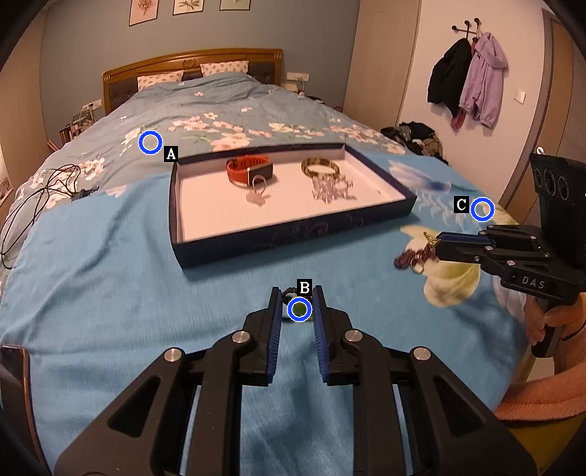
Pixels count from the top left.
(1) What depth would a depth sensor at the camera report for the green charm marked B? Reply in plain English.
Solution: From the look of it, the green charm marked B is 13.8 centimetres from the camera.
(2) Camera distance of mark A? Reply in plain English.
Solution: In camera coordinates, mark A has a depth of 49.6 centimetres.
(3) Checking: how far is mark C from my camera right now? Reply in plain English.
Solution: In camera coordinates, mark C has a depth of 35.1 centimetres.
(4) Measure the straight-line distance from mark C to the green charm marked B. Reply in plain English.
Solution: distance from mark C to the green charm marked B is roughly 45.6 centimetres
